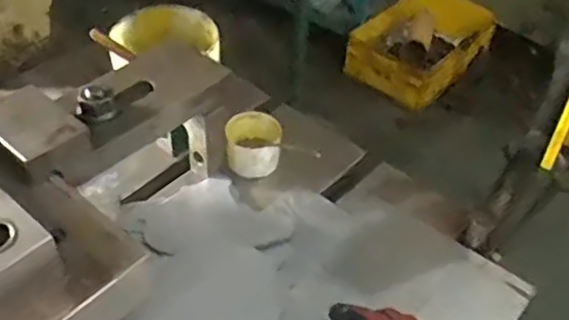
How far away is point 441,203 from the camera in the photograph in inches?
32.70

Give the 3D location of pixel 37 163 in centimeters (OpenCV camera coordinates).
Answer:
(-20.9, 0.3, 56.1)

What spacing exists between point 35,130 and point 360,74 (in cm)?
188.4

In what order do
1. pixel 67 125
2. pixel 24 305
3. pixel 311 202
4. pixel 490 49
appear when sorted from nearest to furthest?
pixel 24 305 < pixel 67 125 < pixel 311 202 < pixel 490 49

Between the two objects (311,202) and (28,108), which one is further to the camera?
(311,202)

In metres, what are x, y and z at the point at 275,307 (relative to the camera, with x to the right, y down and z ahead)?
(-0.009, 0.142, 0.653)

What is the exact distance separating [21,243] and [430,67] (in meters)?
1.981

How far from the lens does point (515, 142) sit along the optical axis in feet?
7.566

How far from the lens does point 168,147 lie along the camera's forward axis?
0.817 metres

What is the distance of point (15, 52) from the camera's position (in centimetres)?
90.7

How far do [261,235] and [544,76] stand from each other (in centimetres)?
190.3

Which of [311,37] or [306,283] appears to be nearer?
[306,283]

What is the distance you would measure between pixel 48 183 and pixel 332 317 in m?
0.290

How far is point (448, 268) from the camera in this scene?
67.9 cm

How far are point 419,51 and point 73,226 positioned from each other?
74.58 inches

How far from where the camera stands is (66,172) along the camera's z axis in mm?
590

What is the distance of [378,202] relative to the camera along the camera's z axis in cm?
77.0

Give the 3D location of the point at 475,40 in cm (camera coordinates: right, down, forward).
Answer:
(63.4, -39.8, 225.7)

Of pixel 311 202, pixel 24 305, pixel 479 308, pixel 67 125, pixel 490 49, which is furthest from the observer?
pixel 490 49

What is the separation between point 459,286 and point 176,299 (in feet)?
0.902

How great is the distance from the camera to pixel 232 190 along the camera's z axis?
2.559 feet

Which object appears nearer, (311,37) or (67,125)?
(67,125)

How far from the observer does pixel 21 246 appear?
467 mm
